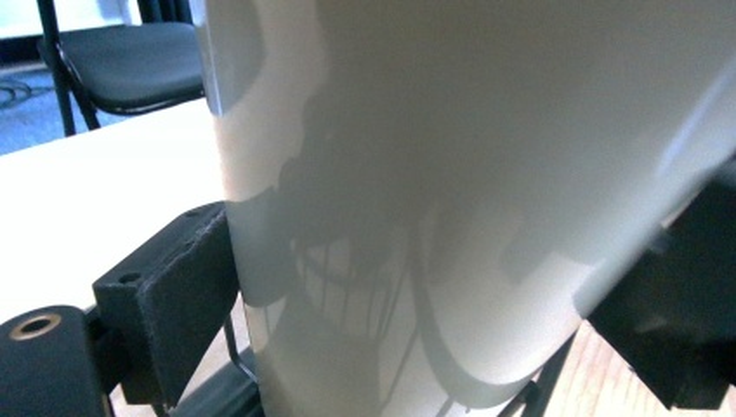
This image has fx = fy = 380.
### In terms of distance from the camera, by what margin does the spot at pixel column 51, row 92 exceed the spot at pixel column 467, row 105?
~1476mm.

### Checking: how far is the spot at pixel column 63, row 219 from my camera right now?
~237mm.

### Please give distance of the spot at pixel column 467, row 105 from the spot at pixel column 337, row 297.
~35mm.

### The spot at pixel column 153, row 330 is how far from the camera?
~65mm.

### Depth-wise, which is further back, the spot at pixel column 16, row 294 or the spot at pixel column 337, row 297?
The spot at pixel column 16, row 294.

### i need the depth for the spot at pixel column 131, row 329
~64mm.

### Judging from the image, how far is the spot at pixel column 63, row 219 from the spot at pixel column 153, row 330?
~233mm.

